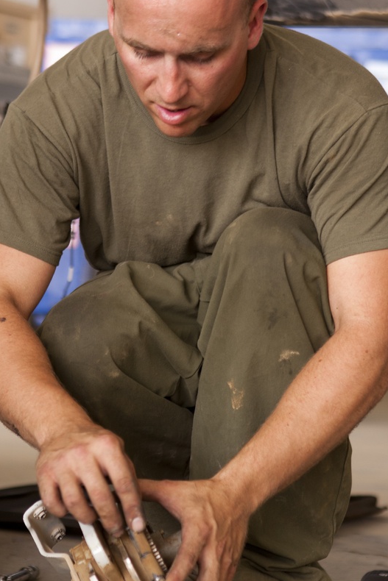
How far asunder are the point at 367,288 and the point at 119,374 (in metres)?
0.35

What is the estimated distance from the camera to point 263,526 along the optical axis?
1.33m

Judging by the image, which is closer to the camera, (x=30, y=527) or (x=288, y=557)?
(x=30, y=527)

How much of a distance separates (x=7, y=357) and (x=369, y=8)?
1.34m

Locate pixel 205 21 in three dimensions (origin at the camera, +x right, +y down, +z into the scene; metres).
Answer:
(0.01, -0.30, 1.21)

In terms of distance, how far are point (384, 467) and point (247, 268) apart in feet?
6.80

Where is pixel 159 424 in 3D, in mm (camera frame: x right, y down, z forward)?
(-49, 190, 1493)

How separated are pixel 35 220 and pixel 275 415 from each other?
424 mm

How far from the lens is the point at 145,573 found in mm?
1079

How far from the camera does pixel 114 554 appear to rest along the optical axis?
3.56 feet

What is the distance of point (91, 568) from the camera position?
1.09 m

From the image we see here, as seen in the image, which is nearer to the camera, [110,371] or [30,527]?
[30,527]

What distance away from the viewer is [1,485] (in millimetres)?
2618

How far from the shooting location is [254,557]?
1.35 meters

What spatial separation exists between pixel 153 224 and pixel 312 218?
0.23 metres

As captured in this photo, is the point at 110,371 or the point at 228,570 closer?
the point at 228,570

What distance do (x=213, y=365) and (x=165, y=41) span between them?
0.41m

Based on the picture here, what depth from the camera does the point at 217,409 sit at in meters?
1.34

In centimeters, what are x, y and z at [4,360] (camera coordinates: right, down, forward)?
(-23, 9, 127)

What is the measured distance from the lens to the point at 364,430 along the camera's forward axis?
4367 millimetres

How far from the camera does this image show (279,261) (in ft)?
4.40
